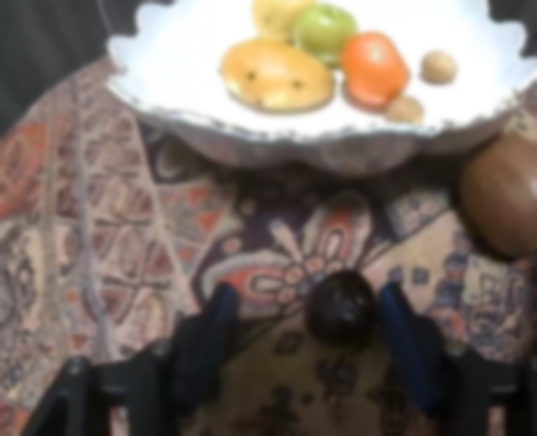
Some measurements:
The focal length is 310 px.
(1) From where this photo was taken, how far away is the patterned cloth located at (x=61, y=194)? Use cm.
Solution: about 18.2 centimetres
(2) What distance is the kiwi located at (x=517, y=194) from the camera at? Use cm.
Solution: about 9.5 centimetres
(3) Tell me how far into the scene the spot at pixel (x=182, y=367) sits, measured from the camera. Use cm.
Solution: about 7.4 centimetres
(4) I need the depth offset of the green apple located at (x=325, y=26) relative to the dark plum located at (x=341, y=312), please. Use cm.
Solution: about 7.2 centimetres
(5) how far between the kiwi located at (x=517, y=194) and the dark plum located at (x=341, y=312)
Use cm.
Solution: about 8.7 centimetres
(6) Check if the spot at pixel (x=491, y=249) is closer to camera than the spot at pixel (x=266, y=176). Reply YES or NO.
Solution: YES
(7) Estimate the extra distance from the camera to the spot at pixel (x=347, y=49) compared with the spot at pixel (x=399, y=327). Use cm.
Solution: about 6.8 centimetres
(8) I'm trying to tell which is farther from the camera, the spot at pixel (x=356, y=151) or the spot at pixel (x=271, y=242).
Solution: the spot at pixel (x=271, y=242)
